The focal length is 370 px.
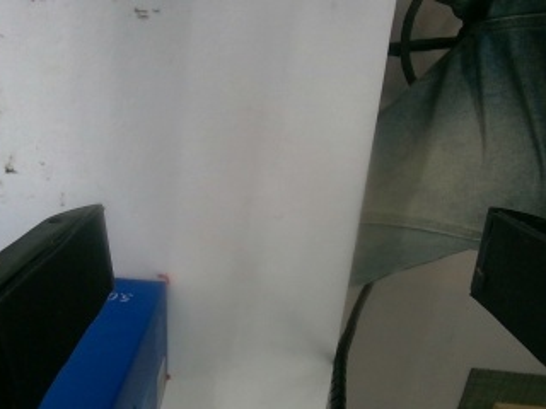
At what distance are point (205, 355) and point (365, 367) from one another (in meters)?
0.917

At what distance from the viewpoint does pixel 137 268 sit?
0.279 m

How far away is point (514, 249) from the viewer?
0.274 feet

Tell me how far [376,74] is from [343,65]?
0.023 meters

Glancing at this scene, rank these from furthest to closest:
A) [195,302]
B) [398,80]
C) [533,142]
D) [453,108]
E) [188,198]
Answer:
[398,80] → [453,108] → [533,142] → [195,302] → [188,198]

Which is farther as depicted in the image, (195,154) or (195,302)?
(195,302)

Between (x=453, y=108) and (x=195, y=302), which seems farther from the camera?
(x=453, y=108)

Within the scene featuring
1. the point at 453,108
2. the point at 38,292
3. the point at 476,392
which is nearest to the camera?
the point at 38,292

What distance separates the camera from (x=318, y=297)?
29.5 centimetres

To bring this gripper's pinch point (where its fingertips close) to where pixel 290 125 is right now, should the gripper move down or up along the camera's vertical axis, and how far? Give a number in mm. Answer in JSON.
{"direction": "up", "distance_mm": 61}

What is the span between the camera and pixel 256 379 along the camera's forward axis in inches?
12.43

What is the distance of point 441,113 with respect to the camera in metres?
0.401

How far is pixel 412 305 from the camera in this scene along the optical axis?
1.030 meters

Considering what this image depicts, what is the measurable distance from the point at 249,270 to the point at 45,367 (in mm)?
220

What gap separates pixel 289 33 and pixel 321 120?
60 millimetres

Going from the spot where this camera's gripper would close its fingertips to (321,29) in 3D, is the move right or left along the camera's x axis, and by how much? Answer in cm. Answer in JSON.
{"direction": "right", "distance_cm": 2.7}

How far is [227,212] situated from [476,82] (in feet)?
1.004

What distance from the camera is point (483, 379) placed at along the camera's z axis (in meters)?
1.132

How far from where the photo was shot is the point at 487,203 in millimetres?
375

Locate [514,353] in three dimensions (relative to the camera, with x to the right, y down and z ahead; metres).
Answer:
(0.703, 0.437, 1.111)

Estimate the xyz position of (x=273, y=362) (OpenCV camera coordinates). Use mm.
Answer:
(0, 133, 311)

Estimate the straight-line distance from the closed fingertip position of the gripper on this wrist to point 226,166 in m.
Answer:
0.156

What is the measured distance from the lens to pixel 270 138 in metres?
0.257

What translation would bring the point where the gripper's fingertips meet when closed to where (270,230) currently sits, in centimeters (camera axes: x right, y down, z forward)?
(-0.7, 1.3, 16.4)

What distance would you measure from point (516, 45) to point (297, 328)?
0.344 m

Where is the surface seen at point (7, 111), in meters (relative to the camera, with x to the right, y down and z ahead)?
(-0.180, -0.063, 0.239)

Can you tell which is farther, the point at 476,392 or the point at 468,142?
the point at 476,392
